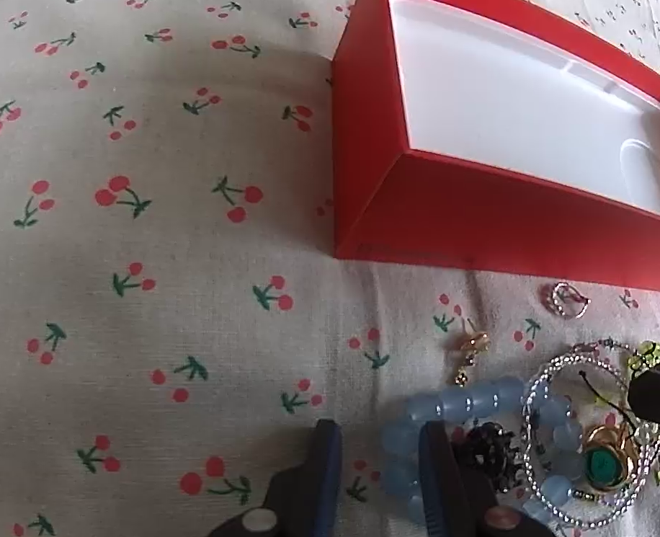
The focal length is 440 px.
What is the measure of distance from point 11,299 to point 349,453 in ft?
0.357

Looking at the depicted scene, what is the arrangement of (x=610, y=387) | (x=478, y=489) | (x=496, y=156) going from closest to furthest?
(x=478, y=489)
(x=496, y=156)
(x=610, y=387)

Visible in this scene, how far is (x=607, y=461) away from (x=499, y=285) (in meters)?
0.078

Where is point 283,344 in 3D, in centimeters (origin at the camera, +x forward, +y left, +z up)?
(12.1, 1.3, -2.1)

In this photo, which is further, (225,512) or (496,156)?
(496,156)

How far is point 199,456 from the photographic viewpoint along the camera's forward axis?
0.105m

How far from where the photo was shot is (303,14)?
0.172 meters

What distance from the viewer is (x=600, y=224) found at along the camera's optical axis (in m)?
0.116

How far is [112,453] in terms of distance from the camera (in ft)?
0.325

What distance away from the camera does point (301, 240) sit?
0.135m

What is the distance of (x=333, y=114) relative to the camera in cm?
15.6

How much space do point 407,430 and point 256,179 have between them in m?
0.089

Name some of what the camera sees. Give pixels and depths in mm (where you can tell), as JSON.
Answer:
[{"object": "gold earring", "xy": [472, 344], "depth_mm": 139}, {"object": "green pendant", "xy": [601, 466], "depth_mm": 126}, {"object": "red box", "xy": [505, 225], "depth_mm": 120}, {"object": "blue bead bracelet", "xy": [468, 405]}]

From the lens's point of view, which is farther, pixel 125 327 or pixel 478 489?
pixel 125 327

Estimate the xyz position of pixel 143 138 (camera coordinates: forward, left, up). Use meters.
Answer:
(0.132, 0.061, 0.044)

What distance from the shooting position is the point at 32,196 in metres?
0.116

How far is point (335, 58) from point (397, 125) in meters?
0.088

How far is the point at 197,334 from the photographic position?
11.6 centimetres
